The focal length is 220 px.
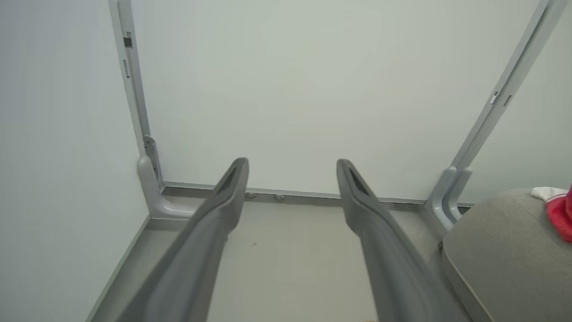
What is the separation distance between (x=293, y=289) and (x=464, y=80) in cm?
67.1

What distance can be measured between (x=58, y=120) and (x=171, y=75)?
25.7 centimetres

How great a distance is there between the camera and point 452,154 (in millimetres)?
670

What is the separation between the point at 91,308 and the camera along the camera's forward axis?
1.176ft

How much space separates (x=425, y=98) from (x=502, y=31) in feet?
0.720

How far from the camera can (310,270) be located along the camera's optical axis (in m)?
0.569

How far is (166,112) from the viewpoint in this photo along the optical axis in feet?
1.730

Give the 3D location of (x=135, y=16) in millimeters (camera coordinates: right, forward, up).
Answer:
(-295, 413, 284)

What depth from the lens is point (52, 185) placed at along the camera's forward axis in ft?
0.889

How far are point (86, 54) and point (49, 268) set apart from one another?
0.294 metres

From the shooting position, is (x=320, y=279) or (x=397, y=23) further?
(x=320, y=279)

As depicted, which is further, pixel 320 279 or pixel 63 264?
pixel 320 279

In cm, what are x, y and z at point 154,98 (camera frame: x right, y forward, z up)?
(-30.5, 50.7, 14.5)

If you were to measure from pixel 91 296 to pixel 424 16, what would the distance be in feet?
2.733

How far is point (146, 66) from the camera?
0.467 meters

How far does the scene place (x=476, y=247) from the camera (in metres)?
0.471

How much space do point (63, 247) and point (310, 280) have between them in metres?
0.479

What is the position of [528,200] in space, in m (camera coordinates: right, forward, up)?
(0.492, 0.428, -0.081)

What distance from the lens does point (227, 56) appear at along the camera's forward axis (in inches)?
18.61

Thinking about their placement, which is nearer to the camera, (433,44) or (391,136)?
(433,44)

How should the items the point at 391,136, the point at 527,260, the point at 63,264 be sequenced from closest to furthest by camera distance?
the point at 63,264, the point at 527,260, the point at 391,136

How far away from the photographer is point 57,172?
0.908 ft

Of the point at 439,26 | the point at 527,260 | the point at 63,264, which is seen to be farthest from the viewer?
the point at 439,26
